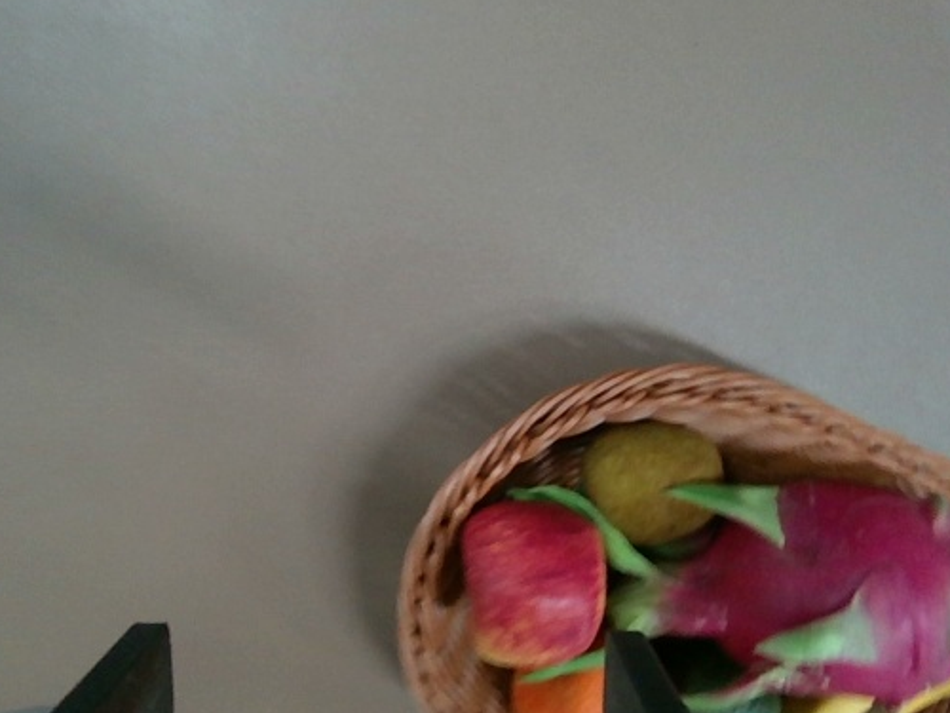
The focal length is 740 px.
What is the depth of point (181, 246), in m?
0.362
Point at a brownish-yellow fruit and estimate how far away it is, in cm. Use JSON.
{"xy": [639, 461], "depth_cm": 33.4}
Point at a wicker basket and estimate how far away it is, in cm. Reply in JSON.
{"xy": [774, 432], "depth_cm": 34.1}
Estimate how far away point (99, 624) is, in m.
0.408
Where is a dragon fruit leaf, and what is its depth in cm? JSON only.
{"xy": [753, 504], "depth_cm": 32.3}
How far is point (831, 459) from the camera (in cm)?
34.2
